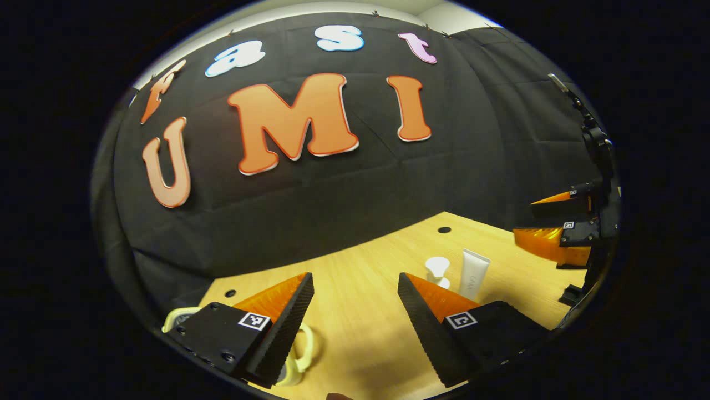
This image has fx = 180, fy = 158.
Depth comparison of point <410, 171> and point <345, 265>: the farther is point <410, 171>.
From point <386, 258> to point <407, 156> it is 444 mm.
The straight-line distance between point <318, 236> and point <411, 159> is 496 mm.
